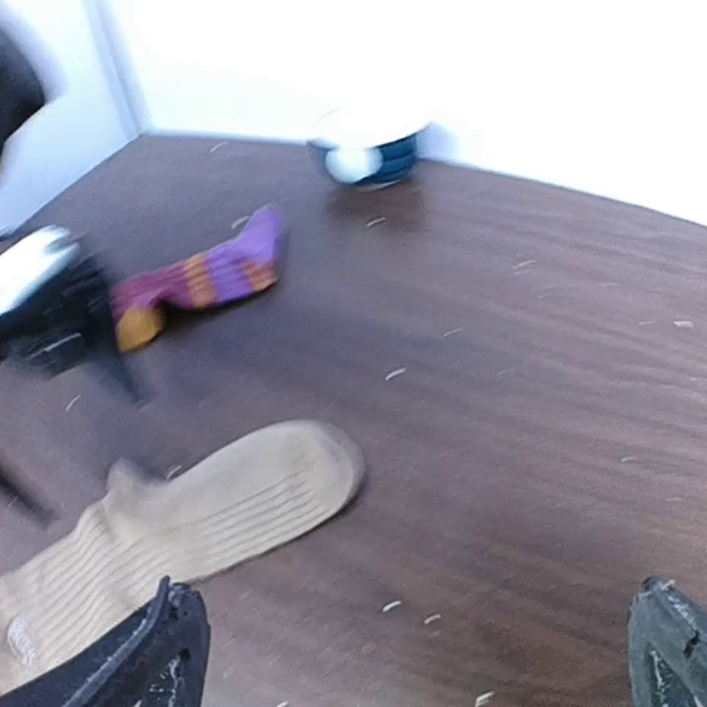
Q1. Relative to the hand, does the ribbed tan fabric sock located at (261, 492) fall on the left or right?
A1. Left.

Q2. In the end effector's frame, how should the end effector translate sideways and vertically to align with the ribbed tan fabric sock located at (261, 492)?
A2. 8.7 cm left / 9.8 cm down.

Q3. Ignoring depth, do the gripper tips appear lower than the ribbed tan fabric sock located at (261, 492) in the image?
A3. Yes.

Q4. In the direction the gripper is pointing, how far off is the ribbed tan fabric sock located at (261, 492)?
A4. 15.5 cm.

